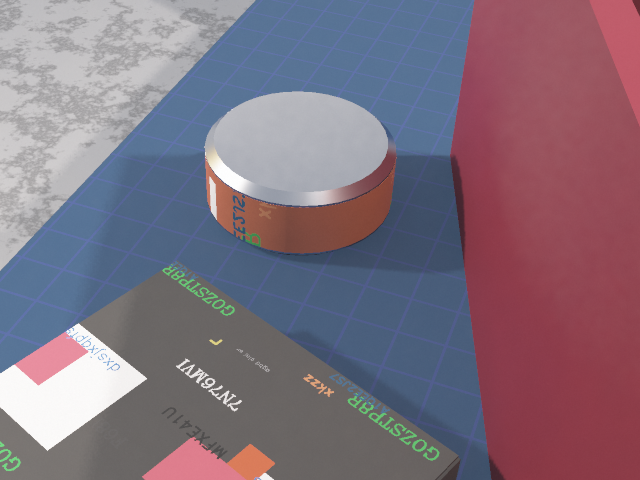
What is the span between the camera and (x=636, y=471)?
0.614 ft

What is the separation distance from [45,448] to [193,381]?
5.2 centimetres

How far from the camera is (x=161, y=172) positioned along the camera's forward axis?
45.7 centimetres

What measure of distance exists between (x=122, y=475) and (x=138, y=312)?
70 millimetres

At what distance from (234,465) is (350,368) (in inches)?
3.29

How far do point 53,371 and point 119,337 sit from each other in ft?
0.08

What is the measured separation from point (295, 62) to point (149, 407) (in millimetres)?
278

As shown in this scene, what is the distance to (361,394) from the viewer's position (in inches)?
12.59

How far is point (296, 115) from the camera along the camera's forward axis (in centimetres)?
43.6

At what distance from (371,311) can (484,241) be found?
0.06 m

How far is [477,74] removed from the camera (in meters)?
0.40

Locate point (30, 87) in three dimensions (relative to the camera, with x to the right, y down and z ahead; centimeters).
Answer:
(-52.3, -27.6, 172.8)

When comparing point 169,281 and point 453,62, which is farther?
point 453,62

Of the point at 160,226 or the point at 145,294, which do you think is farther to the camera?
the point at 160,226

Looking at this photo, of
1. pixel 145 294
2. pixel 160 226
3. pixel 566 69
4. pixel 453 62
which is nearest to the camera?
pixel 566 69

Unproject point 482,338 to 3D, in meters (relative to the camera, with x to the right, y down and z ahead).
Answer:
(0.062, 0.037, 0.362)

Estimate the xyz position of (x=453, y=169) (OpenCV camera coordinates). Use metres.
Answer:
(0.065, -0.034, 0.462)

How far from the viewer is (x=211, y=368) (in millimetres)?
326

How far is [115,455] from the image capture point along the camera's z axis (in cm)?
29.7

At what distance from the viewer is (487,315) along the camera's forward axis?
0.35 metres

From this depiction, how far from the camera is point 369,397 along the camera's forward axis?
0.32 metres

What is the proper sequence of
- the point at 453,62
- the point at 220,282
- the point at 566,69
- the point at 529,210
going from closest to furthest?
the point at 566,69 < the point at 529,210 < the point at 220,282 < the point at 453,62

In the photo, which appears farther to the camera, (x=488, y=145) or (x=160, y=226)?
(x=160, y=226)
